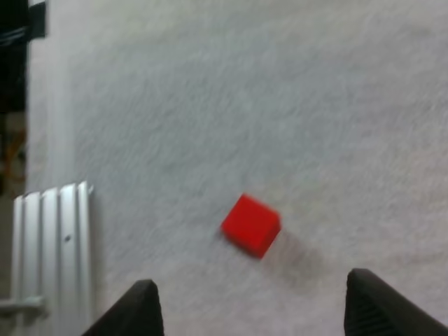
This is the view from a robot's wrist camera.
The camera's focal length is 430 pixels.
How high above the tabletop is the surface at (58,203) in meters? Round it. Around 0.02 metres
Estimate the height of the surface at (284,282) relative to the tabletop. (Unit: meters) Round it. Around 0.00 metres
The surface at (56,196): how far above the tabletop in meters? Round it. Around 0.02 metres
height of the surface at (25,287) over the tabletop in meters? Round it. Around 0.02 metres
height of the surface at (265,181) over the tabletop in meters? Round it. Around 0.00 metres
